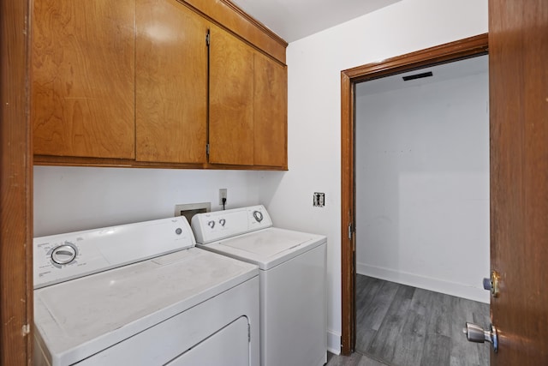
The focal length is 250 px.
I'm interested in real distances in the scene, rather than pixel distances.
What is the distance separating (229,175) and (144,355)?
4.84 ft

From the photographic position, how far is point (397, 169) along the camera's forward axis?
3.10 meters

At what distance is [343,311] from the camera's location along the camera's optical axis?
1.87 metres

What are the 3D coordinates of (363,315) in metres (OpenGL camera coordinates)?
(0.85, -1.27, -2.42)

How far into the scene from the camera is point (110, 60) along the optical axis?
3.59 feet

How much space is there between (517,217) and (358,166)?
2.96 m

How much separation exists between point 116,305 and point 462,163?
3.22 meters

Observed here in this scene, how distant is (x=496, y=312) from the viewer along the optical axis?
68 cm

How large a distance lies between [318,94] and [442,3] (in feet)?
2.94

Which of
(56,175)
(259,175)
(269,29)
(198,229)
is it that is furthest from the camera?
(259,175)

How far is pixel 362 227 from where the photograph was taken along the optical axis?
3330mm

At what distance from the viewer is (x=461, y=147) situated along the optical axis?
107 inches

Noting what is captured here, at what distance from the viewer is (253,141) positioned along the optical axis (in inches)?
73.0

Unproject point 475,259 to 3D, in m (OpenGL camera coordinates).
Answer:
(2.12, -0.80, -2.66)

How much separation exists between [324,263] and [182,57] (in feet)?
5.05

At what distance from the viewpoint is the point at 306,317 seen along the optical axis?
155 centimetres

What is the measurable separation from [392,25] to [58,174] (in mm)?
2136

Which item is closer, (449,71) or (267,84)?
(267,84)

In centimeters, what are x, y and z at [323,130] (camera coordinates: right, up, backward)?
(38, 41, -197)

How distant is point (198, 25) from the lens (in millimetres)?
1442

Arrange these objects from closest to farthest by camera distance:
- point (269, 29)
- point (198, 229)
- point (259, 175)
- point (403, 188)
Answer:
point (198, 229), point (269, 29), point (259, 175), point (403, 188)

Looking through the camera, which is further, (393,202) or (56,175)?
(393,202)
